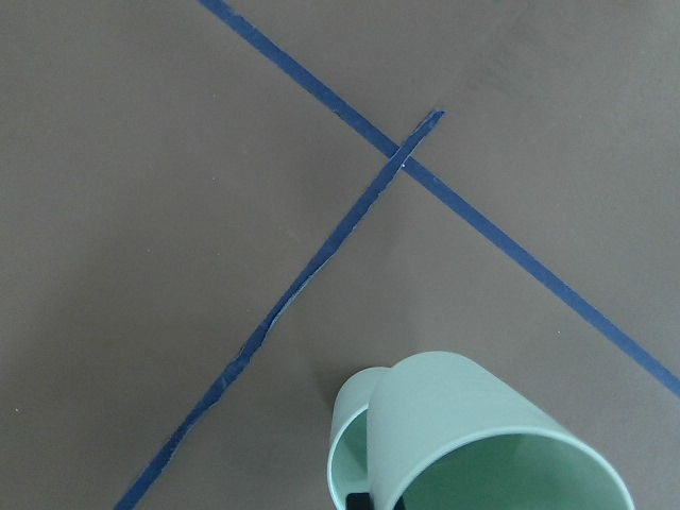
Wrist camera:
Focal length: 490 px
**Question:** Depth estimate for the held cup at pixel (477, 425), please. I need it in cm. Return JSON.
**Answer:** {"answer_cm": 14.9}

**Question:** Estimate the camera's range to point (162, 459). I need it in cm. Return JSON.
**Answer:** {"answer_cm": 30.9}

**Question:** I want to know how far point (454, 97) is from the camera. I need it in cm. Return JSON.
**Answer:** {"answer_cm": 30.9}

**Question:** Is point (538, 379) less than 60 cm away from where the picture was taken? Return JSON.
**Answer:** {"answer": true}

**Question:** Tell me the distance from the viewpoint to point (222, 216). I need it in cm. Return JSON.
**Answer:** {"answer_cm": 30.2}

